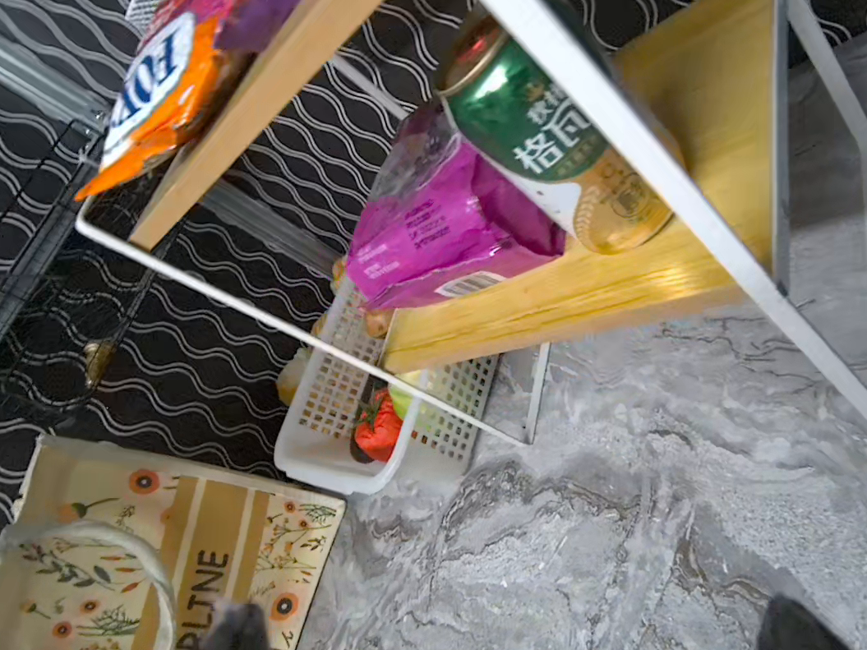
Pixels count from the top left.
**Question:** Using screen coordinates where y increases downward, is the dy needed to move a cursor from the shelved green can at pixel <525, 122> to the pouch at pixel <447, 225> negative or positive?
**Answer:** positive

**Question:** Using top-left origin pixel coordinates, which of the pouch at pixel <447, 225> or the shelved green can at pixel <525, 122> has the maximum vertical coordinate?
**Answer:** the pouch

